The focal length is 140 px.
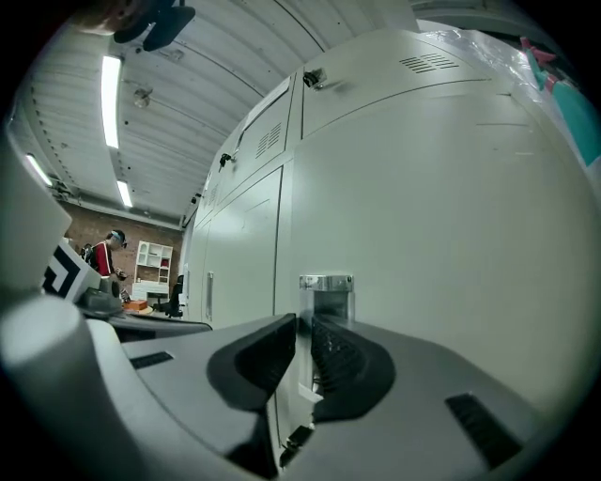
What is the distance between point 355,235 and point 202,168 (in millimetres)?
2850

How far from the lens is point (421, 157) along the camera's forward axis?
0.253 feet

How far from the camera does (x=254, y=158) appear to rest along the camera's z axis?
10.19 inches

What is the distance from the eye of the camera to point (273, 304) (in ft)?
0.46

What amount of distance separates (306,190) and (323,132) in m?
0.08

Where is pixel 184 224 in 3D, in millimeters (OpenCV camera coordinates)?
(-3561, -502, 3567)

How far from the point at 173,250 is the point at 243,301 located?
4.89 metres

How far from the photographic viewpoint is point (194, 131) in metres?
1.31

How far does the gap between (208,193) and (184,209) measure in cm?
403.4

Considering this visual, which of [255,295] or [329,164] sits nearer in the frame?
[329,164]

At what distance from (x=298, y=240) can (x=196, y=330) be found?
0.13m

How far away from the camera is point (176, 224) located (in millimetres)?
3467

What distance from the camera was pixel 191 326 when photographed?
104mm

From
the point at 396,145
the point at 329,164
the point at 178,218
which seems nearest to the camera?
the point at 396,145

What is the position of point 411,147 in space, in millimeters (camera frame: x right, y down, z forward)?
(85, -72, 82)

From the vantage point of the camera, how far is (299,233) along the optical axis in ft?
0.45

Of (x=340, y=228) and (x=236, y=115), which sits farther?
(x=236, y=115)

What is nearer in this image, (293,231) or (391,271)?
(391,271)

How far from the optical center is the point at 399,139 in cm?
8.9

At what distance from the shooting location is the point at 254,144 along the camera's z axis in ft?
0.92

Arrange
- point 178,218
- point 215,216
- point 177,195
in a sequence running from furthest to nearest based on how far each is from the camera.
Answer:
point 178,218 → point 177,195 → point 215,216

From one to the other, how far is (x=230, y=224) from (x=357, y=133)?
24.6cm

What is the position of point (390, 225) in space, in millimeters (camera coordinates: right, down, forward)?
(65, -11, 95)
